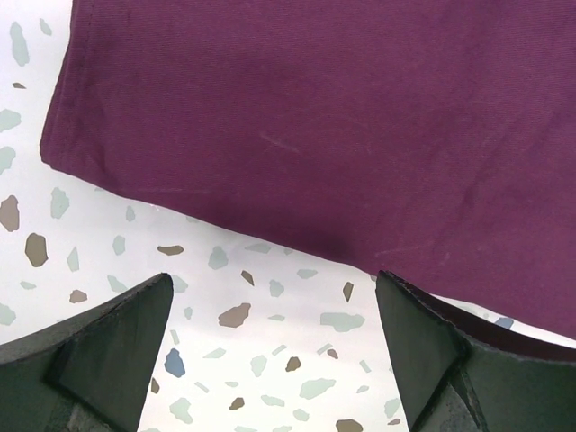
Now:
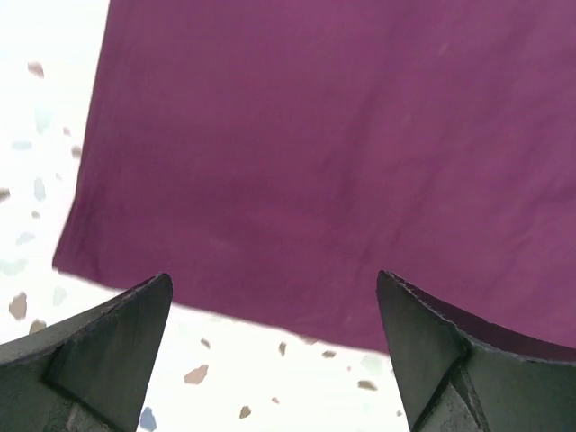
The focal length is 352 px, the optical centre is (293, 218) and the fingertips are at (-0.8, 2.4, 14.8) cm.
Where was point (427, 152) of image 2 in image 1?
out of view
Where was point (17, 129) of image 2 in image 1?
out of view
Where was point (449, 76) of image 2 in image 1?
out of view
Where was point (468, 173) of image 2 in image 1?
out of view
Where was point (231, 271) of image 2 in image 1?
[287, 181]
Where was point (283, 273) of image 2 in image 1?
[362, 188]
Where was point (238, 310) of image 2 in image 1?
[293, 238]
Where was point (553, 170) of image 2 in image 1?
out of view
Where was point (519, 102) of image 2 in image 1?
out of view
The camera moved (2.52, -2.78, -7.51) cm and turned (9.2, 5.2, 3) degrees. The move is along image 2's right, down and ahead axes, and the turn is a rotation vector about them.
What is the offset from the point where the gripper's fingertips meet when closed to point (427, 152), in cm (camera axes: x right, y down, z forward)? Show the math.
Match in image 1: out of view, so can't triangulate
Depth ≈ 24.6 cm
Right of the camera = (x - centre x) × depth / focal length = (427 - 293) × 24.6 / 352 = 9.4 cm
Down from the camera = (y - centre y) × depth / focal length = (152 - 218) × 24.6 / 352 = -4.6 cm
Offset = (right, down, depth) - fingertips = (9.4, -4.6, 24.6) - (-0.8, 2.4, 14.8) = (10.2, -7.0, 9.8) cm
Between the fingers? no
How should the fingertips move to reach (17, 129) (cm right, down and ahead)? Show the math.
Match in image 1: out of view, so can't triangulate
Depth ≈ 22.4 cm
Right of the camera ≈ -17.9 cm
Down from the camera ≈ -5.8 cm
Offset = (right, down, depth) - fingertips = (-17.9, -5.8, 22.4) - (-0.8, 2.4, 14.8) = (-17.1, -8.2, 7.6) cm
Between the fingers? no
